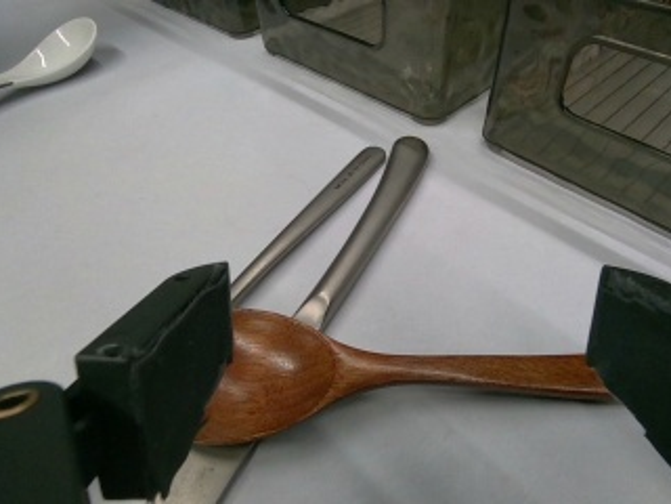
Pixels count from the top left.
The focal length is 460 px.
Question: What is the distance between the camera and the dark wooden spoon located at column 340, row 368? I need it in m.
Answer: ~0.131 meters

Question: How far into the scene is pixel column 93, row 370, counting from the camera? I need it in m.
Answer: ~0.063 meters

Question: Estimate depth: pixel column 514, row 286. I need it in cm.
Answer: ~16.1 centimeters

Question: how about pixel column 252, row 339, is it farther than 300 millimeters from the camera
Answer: no

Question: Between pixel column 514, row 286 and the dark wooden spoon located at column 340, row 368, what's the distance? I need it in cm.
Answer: ~7.3 centimeters

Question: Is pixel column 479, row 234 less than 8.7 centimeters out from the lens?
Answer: no

